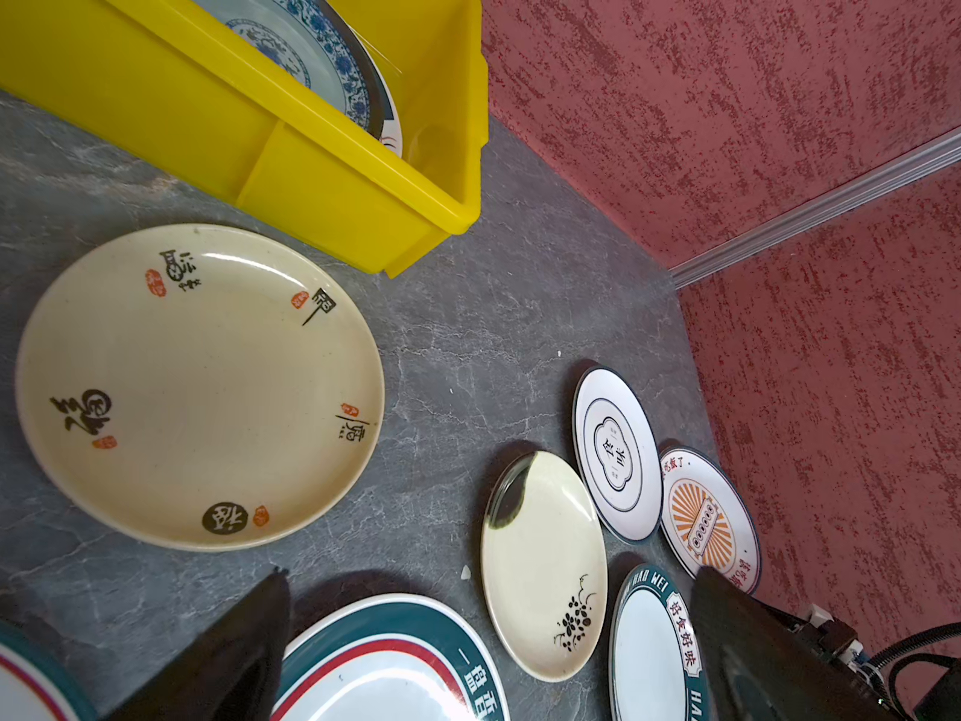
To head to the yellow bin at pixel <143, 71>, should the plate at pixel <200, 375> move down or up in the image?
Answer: up
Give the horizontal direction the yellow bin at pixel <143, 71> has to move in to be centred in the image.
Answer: right
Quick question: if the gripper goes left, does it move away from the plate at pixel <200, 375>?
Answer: no
